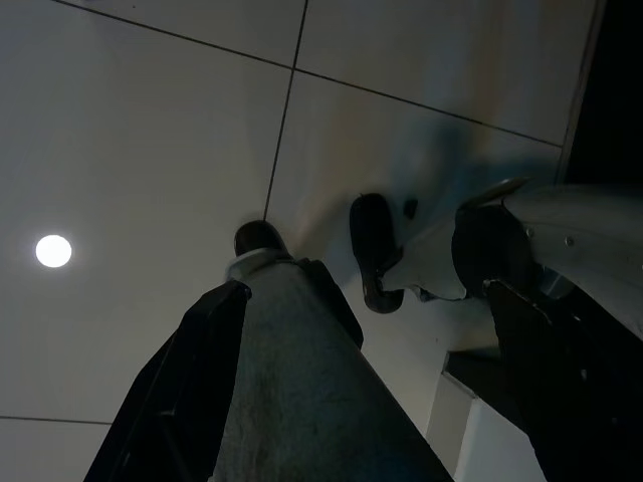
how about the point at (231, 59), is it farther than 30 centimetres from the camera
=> yes
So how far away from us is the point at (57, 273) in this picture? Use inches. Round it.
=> 23 inches or so.
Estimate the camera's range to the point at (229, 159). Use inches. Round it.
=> Looks like 24 inches.
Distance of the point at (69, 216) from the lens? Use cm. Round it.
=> The camera is 57 centimetres from the point at (69, 216).
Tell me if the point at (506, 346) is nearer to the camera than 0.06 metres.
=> no
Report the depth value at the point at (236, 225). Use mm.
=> Depth: 617 millimetres.
